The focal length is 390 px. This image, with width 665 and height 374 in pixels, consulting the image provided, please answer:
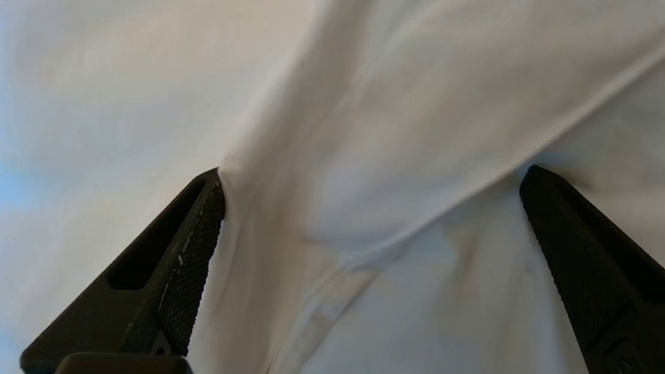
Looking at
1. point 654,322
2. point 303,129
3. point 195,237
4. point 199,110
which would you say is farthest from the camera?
point 199,110

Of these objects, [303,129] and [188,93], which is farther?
[188,93]

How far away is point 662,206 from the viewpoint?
0.310 ft

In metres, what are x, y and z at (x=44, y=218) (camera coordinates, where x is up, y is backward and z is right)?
(-0.013, -0.162, -0.119)

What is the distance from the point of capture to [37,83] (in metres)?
0.163

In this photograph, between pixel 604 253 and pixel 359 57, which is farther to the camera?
pixel 359 57

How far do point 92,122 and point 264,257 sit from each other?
94 millimetres

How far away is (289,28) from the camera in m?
0.131

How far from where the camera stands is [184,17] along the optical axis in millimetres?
152

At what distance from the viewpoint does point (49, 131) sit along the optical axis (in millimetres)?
161

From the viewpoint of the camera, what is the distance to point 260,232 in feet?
0.397

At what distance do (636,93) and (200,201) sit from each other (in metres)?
0.113

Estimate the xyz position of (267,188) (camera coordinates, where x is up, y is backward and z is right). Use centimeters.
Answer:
(0.0, -11.9, -2.0)

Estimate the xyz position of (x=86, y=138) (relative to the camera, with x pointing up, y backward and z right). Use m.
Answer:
(0.019, -0.156, -0.098)

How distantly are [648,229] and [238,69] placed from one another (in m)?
0.130

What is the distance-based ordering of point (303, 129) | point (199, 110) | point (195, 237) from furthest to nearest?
point (199, 110) > point (303, 129) > point (195, 237)

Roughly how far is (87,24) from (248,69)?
3.13 inches

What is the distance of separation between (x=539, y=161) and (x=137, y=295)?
0.330 feet

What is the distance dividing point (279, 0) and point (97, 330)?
0.388ft

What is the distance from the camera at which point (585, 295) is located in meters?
0.083

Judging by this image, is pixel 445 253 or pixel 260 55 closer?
pixel 445 253

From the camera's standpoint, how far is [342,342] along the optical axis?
0.118 meters

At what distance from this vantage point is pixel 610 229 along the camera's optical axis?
83mm
